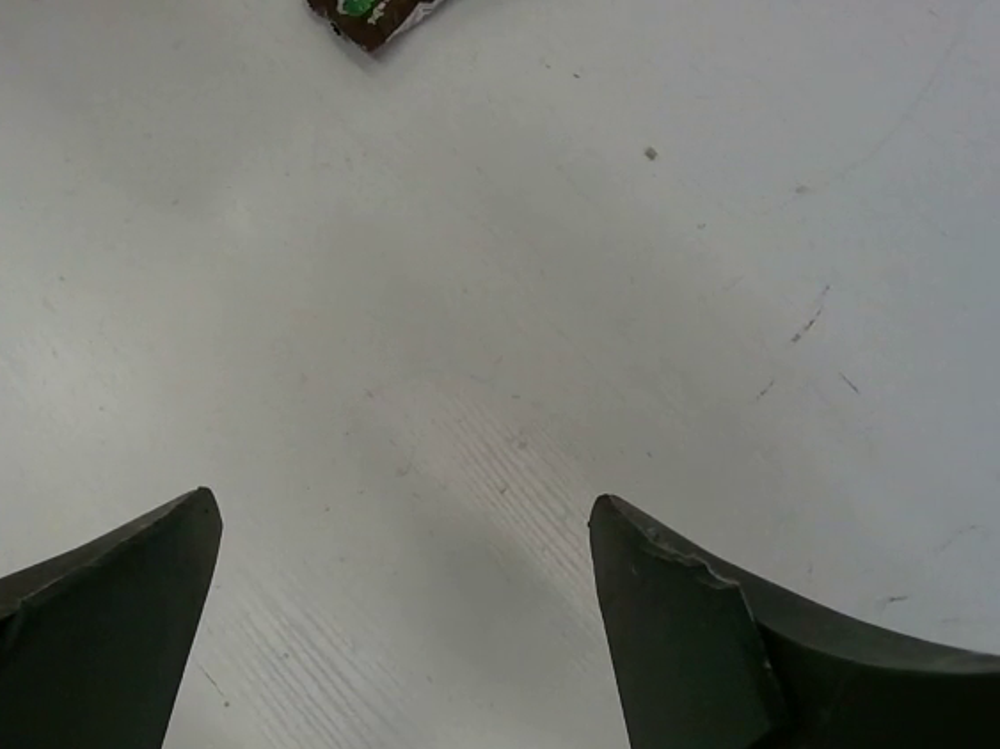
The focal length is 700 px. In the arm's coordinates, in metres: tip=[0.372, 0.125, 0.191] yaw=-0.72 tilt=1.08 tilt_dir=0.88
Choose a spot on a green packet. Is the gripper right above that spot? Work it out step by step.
Green packet: at (379, 27)
Where the gripper would land: (435, 541)
Error right in the picture ~ -0.030 m
Error up in the picture ~ 0.251 m
Picture right, in the arm's axes = (cos(yaw), sin(yaw)) = (cos(-0.72), sin(-0.72)) = (0.752, -0.659)
Picture up, in the arm's axes = (-sin(yaw), cos(yaw)) = (0.659, 0.752)
Move = error right * picture right + error up * picture up = -0.030 * (0.752, -0.659) + 0.251 * (0.659, 0.752) = (0.143, 0.209) m
Goal = tip + move = (0.372, 0.125) + (0.143, 0.209) = (0.515, 0.334) m
Distance to move = sqrt(0.143**2 + 0.209**2) = 0.253 m
Lined up (within 0.02 m)? 0.253 >= 0.02, so no
